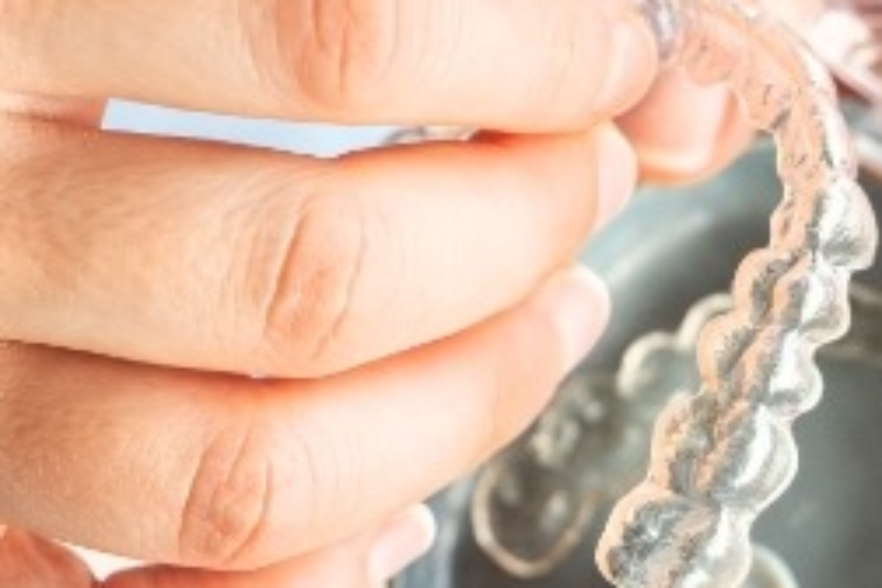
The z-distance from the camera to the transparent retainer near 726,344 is 298 mm.
